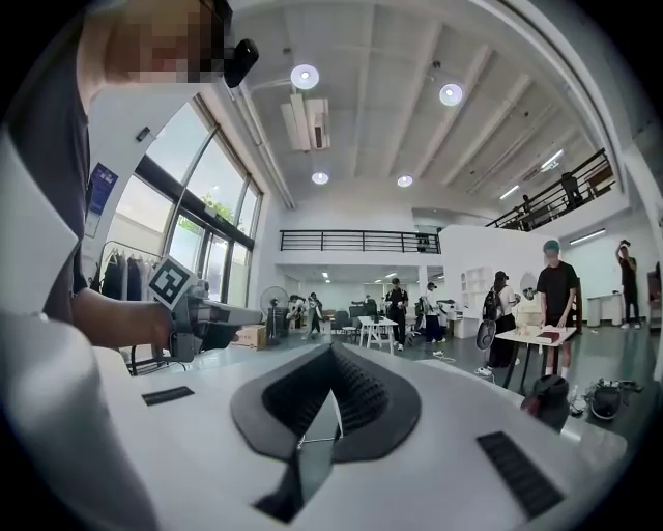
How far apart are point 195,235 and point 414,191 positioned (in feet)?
24.035

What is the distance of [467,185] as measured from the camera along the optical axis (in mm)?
5280

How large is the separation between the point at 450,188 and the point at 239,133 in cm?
803.8

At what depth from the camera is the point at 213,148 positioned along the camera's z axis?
231.4 cm

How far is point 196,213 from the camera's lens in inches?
81.69

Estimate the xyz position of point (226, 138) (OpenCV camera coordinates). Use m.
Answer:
(-2.368, -2.854, 2.456)

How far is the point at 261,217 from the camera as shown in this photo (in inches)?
170.73

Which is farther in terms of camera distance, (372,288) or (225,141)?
(372,288)

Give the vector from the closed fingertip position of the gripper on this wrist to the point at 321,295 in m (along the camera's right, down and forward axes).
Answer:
(-0.556, 1.265, 7.248)

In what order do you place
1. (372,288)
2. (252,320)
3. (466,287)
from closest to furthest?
(252,320)
(466,287)
(372,288)

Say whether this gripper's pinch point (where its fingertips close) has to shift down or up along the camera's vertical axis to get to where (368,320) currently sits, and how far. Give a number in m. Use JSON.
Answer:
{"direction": "down", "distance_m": 0.947}

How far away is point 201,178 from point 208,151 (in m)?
0.634

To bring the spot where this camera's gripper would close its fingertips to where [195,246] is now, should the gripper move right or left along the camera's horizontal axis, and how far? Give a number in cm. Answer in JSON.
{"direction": "left", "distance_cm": 246.2}

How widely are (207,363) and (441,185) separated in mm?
9433

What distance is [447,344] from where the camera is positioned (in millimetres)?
2974

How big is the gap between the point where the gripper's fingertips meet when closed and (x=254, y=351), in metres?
3.505

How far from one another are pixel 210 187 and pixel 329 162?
13.166ft

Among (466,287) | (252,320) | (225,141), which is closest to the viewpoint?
(252,320)

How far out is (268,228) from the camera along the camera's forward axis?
454.2cm

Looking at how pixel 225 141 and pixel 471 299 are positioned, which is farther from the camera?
pixel 471 299

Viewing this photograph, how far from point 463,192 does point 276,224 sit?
8.317m

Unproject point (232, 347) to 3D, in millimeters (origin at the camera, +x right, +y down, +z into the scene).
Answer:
(-2083, 1662, 2690)

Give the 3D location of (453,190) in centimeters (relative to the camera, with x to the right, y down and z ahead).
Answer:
(545.3, -351.7, 566.3)

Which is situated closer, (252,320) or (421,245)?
(252,320)

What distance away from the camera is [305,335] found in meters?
4.499

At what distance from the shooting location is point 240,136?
2.511 meters

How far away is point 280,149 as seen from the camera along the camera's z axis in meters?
4.172
